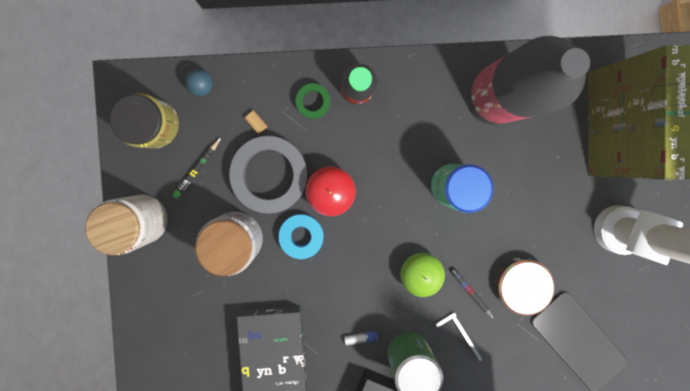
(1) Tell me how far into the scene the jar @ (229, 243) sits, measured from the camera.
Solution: About 81.8cm
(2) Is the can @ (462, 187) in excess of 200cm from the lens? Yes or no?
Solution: No
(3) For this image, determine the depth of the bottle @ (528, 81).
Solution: About 67.5cm
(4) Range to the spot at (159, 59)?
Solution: About 91.5cm
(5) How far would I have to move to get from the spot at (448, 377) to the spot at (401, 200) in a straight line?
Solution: About 28.9cm
